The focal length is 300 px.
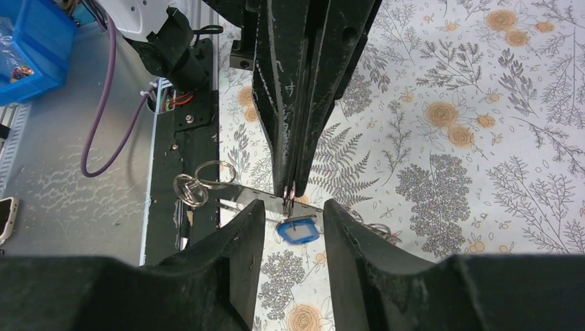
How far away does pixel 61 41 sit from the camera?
0.677 meters

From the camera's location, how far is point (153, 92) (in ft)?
1.890

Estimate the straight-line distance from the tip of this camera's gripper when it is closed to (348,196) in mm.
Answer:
262

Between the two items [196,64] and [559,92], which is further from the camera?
[196,64]

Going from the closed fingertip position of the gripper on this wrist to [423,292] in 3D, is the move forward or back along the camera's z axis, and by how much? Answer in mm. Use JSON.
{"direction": "back", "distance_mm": 109}

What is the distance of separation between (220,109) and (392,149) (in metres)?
0.294

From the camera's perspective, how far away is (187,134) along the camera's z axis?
1.682 ft

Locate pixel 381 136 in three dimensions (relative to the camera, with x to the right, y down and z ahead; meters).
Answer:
(0.121, -0.046, 0.420)

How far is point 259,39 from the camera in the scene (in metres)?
0.159

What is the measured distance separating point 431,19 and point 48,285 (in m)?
0.562

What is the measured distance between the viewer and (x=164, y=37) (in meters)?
0.421

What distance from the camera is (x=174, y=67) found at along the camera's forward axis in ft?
1.511

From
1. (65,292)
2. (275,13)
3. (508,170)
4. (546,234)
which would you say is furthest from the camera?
(508,170)

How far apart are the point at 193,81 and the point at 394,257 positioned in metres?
0.516

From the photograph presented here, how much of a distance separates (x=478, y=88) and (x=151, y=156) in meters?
0.522

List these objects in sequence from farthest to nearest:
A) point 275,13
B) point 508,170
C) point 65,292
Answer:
point 508,170 > point 275,13 > point 65,292

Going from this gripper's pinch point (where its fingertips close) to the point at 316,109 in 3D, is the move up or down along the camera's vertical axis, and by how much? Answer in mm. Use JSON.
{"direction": "up", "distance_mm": 46}

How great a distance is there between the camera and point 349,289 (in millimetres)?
80

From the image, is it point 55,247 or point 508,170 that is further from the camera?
point 55,247

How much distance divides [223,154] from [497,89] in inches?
16.01

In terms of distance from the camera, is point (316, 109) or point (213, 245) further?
point (316, 109)

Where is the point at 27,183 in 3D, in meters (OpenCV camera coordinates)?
(-0.522, 0.028, 0.574)

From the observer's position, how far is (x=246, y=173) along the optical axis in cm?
45.5

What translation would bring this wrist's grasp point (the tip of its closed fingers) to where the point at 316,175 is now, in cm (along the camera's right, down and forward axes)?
(3.1, -0.9, 27.4)

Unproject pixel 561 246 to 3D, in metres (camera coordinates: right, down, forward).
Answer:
(0.288, 0.084, 0.319)

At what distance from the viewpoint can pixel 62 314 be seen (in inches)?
1.18

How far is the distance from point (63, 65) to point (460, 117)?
80.8cm
